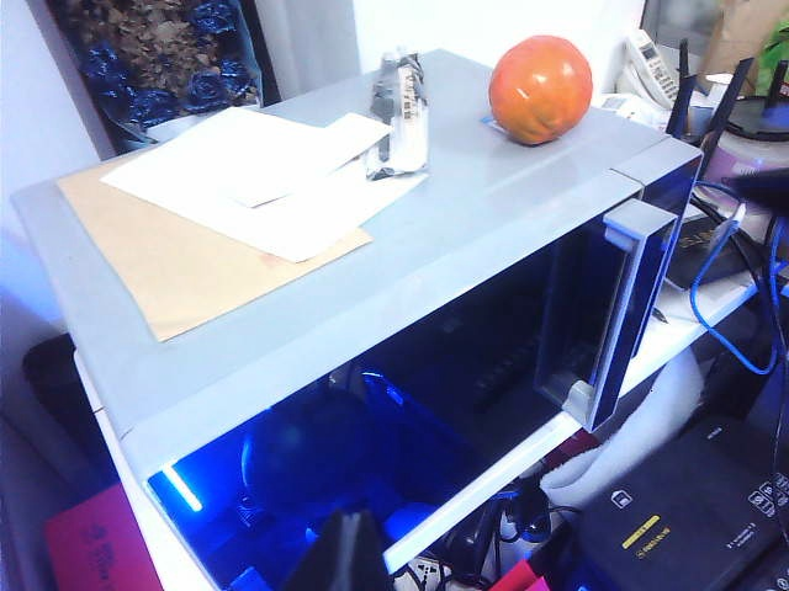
On which side, left or right, of the fingers is the brown sheet at (186, 272)?

left

The gripper needs to line up with the foil packet at (401, 117); what side-to-side move does that take (cm)?

0.2 to the right

How far ahead, along the approach direction, is the foil packet at (401, 117) from the gripper fingers (cm)?

42.3

